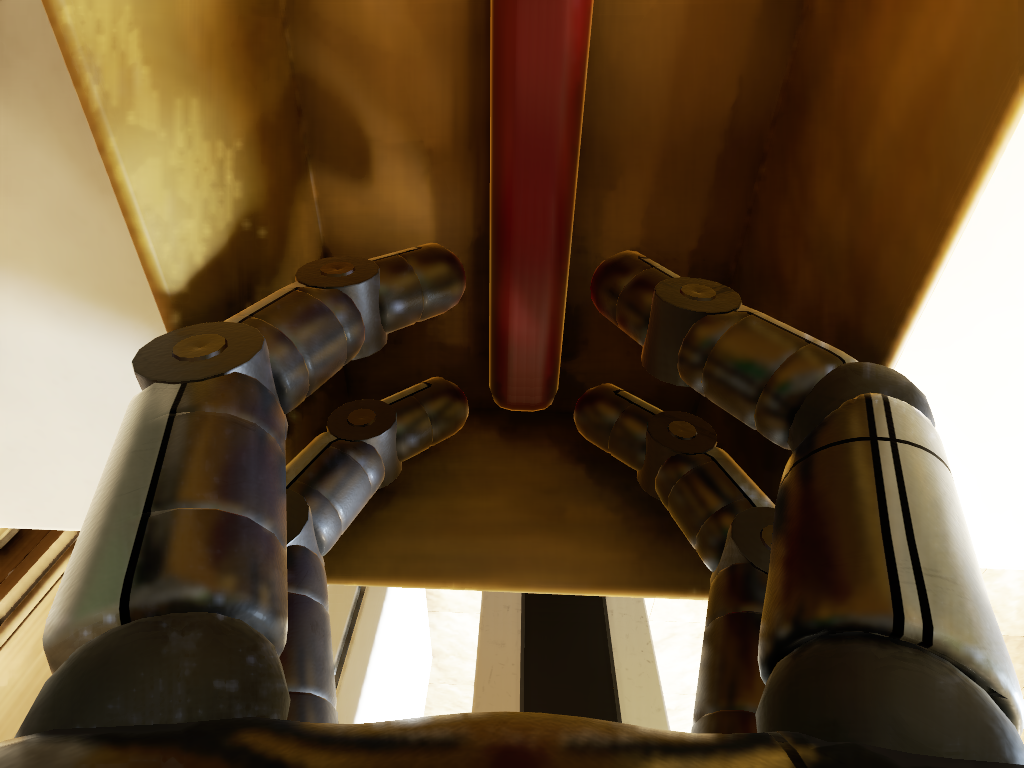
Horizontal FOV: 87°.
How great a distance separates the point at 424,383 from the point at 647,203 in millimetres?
75

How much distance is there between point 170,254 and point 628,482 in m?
0.120

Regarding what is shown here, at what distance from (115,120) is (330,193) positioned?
0.230 ft

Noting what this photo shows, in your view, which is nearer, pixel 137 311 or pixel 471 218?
pixel 471 218

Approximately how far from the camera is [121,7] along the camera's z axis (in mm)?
72

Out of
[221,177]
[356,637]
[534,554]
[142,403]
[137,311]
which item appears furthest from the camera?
[356,637]

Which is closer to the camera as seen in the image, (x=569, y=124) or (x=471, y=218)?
(x=569, y=124)

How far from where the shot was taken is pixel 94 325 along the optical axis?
0.168 meters

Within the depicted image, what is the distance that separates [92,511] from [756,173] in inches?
5.77

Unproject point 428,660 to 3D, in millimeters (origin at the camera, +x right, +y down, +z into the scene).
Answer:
(-265, 879, 1708)

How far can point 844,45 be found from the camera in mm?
101

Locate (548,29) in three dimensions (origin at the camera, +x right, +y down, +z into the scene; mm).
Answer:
(7, -67, 101)

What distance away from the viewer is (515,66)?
10.5 centimetres

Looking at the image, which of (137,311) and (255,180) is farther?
(137,311)

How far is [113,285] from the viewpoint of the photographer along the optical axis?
0.160m

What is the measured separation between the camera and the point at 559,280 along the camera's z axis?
13.2 cm

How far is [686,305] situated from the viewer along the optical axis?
97mm

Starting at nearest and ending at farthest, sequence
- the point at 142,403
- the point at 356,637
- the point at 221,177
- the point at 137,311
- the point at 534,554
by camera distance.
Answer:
1. the point at 142,403
2. the point at 221,177
3. the point at 534,554
4. the point at 137,311
5. the point at 356,637

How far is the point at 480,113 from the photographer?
12.9cm

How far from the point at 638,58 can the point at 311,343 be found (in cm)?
9.6

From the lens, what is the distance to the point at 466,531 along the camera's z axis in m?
0.136

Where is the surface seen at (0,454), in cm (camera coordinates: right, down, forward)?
(-19.1, 2.6, 20.0)

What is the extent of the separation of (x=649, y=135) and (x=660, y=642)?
2.013m
